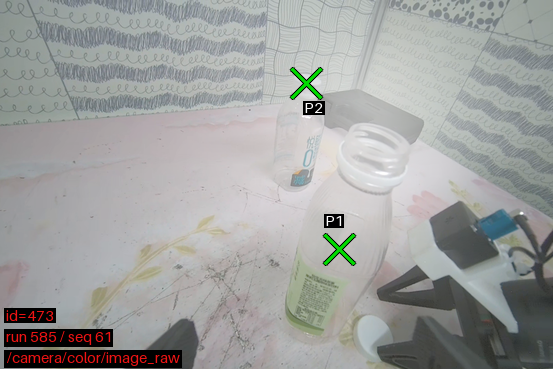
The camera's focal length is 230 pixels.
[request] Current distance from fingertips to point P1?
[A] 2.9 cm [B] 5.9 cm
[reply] [B]
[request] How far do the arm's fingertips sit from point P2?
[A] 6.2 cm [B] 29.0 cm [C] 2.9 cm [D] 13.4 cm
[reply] [B]
